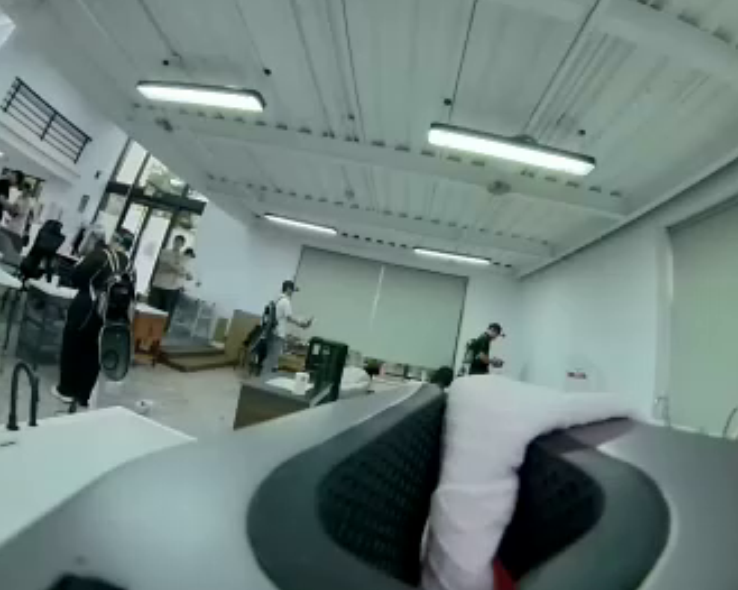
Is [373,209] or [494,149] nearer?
[494,149]

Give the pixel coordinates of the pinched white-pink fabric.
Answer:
(485,501)

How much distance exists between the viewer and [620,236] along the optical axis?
3.094 m

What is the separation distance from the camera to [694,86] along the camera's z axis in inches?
46.03

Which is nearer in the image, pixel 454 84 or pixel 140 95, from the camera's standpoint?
pixel 454 84

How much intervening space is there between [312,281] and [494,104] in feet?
12.185

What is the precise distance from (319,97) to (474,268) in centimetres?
323.9

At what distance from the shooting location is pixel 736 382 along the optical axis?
1.593 meters

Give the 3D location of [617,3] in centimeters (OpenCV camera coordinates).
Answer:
(109.3, -130.1, 89.7)

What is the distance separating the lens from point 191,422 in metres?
3.268

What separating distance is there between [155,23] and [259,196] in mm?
3003

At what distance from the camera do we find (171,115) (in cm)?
328.0

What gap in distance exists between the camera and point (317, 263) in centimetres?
510.9

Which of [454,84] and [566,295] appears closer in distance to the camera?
[454,84]

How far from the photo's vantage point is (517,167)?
9.025 feet

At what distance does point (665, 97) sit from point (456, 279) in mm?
3658

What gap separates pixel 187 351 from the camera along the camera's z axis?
18.246 ft

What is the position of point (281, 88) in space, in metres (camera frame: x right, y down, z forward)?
(-0.789, -1.639, 2.478)
